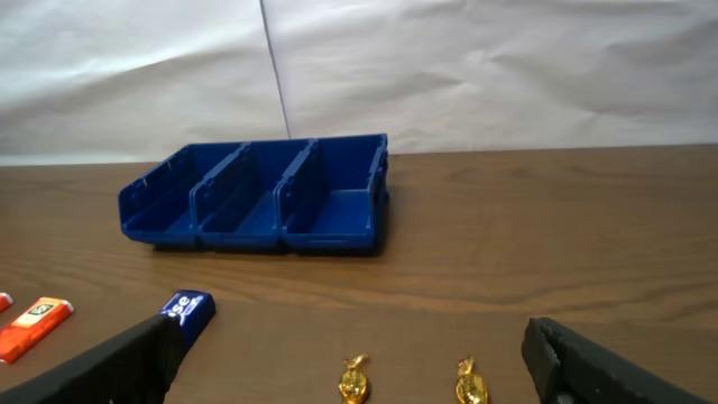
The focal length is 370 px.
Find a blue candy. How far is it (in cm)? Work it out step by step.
Position in the image: (189, 311)
Endpoints: (171, 299), (203, 327)
Apparent size = √((203 − 171)² + (327 − 299)²) = 43 px
Actual size ≈ 3.9 cm
Depth = focal length × actual size ÷ apparent size = 370 × 3.9 ÷ 43 = 33.6 cm
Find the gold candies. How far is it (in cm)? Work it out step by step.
Position in the image: (353, 380)
Endpoints: (340, 379), (368, 378)
Apparent size = √((368 − 340)² + (379 − 378)²) = 28 px
Actual size ≈ 2.0 cm
Depth = focal length × actual size ÷ apparent size = 370 × 2.0 ÷ 28 = 26.4 cm
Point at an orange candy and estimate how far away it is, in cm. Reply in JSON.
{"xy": [36, 320], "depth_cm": 34.6}
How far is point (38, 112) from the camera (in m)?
0.729
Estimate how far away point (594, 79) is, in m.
0.499
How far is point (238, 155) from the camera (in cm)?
47.6
